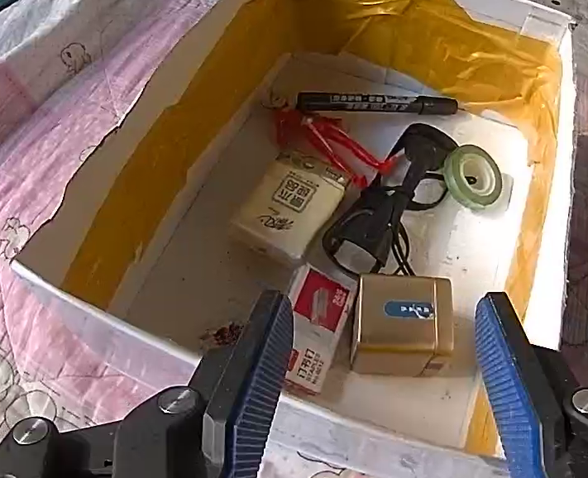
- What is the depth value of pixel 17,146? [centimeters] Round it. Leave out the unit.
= 40
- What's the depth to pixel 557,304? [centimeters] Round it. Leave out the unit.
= 19
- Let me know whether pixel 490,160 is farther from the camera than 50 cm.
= No.
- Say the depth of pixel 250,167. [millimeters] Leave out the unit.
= 376
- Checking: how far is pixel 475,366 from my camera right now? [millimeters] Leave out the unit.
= 296
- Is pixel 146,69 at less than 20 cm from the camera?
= No.
